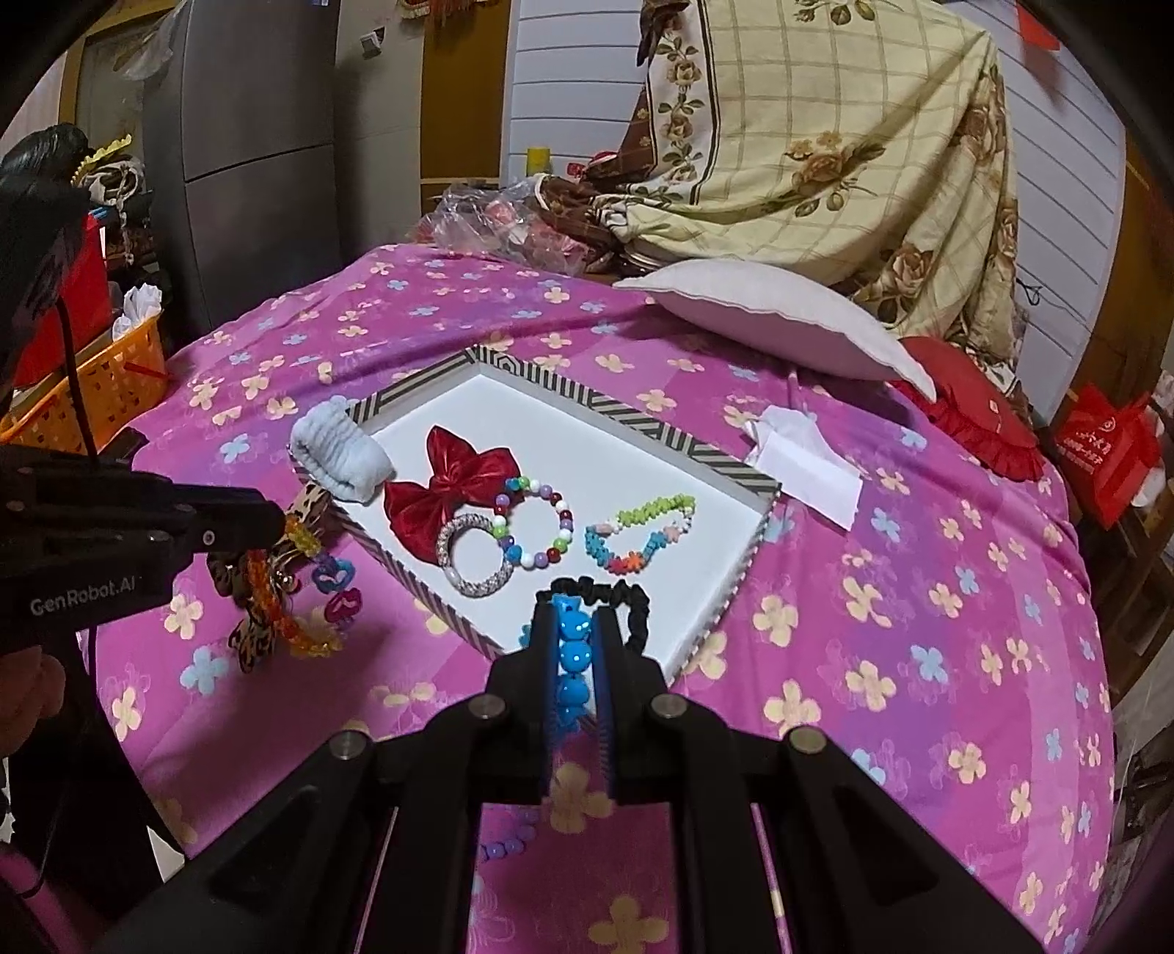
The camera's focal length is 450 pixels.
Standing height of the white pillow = 117 mm.
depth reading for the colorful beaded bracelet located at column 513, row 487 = 323 mm.
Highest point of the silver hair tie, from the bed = 19 mm.
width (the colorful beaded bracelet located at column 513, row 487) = 57 mm.
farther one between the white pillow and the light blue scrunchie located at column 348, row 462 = The white pillow.
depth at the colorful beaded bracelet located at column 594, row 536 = 302 mm.
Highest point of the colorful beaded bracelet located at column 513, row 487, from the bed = 19 mm.
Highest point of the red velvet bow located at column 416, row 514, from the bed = 34 mm.
